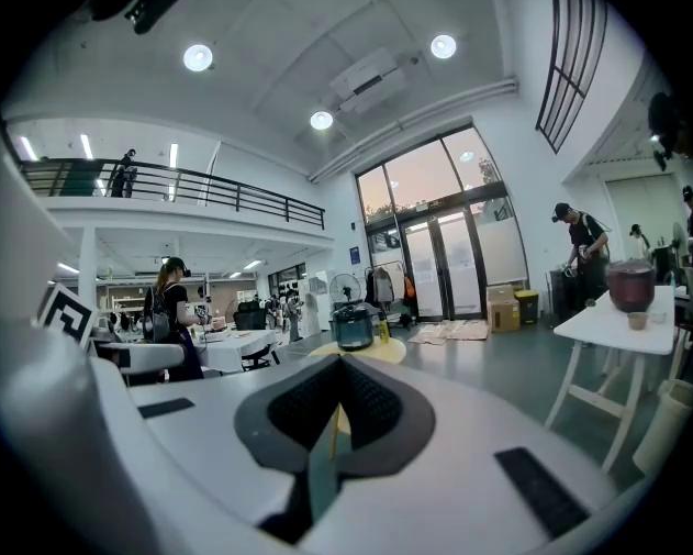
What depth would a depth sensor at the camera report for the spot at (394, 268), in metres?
3.8 m
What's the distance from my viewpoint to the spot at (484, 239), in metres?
2.8 m
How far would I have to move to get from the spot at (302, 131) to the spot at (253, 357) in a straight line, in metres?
5.6 m
